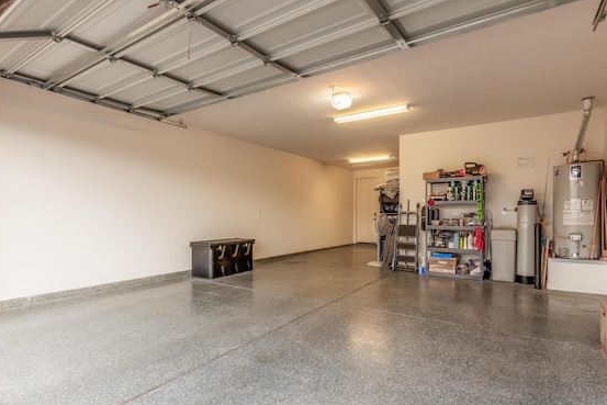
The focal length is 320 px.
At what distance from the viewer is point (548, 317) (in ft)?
12.4

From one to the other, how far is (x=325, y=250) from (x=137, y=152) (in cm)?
654

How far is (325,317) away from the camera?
12.2 feet

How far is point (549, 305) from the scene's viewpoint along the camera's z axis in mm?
4310

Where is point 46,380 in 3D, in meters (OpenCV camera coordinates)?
(-1.88, 1.30, 2.26)

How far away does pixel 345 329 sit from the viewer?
333 centimetres

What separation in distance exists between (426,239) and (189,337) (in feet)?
16.6

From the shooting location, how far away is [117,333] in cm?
318

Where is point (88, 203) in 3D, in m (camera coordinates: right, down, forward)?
(-3.23, 0.02, 4.70)

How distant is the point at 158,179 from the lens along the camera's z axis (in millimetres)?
5713

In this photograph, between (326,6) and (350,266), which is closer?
(326,6)

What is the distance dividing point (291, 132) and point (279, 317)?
4213 mm

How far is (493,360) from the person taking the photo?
267 cm

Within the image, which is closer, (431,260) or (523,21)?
(523,21)

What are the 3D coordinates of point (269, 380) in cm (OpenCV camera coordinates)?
(-25, 129, 231)

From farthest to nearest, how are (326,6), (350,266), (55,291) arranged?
(350,266) → (55,291) → (326,6)

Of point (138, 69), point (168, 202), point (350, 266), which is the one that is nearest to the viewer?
point (138, 69)

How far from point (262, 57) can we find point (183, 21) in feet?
2.84

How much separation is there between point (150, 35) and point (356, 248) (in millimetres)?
9188

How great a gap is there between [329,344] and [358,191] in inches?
386

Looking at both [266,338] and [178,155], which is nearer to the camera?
[266,338]

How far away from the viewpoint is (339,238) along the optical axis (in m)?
11.6

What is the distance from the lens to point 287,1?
2.51 m
